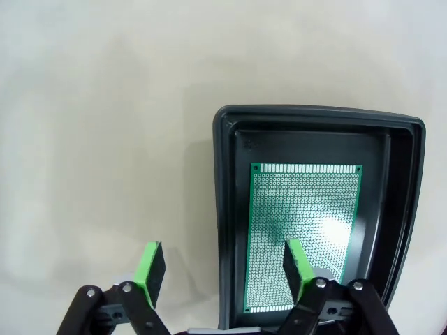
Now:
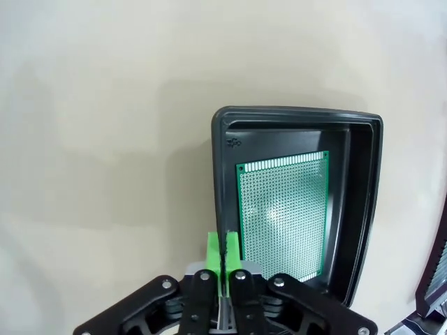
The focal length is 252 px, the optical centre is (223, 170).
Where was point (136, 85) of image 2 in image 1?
[136, 67]
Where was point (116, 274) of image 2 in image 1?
[98, 252]
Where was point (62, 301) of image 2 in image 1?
[49, 268]
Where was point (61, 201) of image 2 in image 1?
[59, 170]
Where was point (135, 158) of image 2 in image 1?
[127, 137]
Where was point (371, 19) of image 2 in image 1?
[404, 15]
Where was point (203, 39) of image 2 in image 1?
[206, 25]
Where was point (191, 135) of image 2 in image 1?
[184, 120]
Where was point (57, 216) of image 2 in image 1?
[54, 183]
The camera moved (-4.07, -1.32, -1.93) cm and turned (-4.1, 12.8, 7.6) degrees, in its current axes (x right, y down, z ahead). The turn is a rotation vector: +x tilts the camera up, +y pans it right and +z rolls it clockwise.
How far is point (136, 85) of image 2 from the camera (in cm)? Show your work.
Match in image 1: (136, 67)
Lens distortion: too large to triangulate
Depth by eye ≈ 14.3 cm
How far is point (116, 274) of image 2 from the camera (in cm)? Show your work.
Match in image 1: (98, 252)
Lens distortion: too large to triangulate
Depth by eye ≈ 16.8 cm
